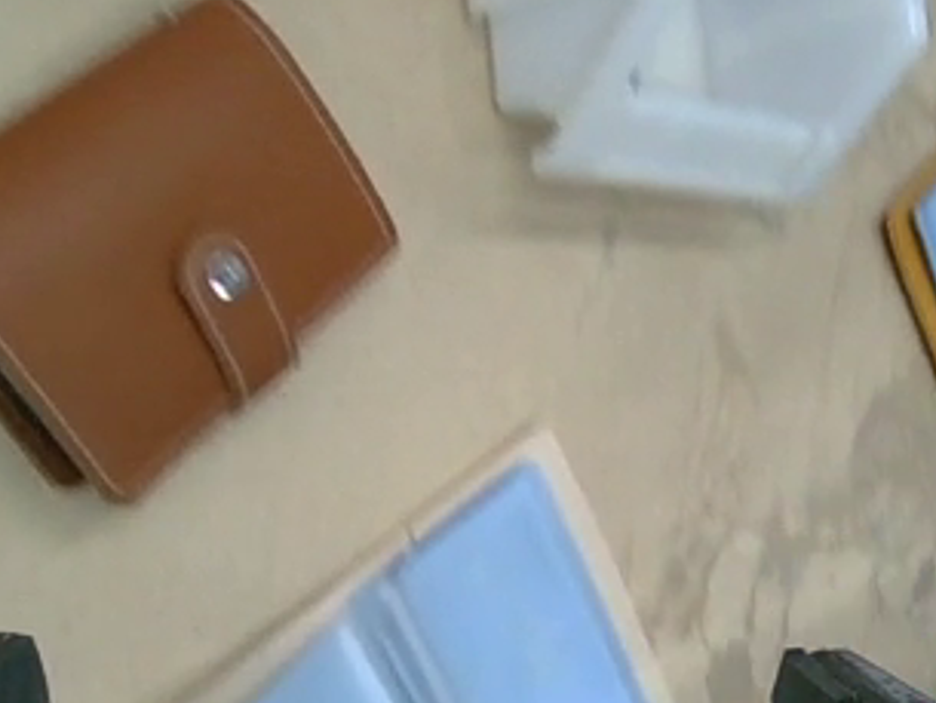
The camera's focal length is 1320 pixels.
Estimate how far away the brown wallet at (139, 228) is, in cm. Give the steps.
Physical size ~ 7.8 cm
Opposite edges: (41, 104), (266, 388)
Size in the image = sqrt((266 - 41)**2 + (388 - 104)**2) = 362 px
Distance from the camera = focal length * physical size / size in the image = 1320 * 7.8 / 362 = 28.4 cm
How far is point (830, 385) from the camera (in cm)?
48.9
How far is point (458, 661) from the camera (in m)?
0.354
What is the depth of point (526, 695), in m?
0.366
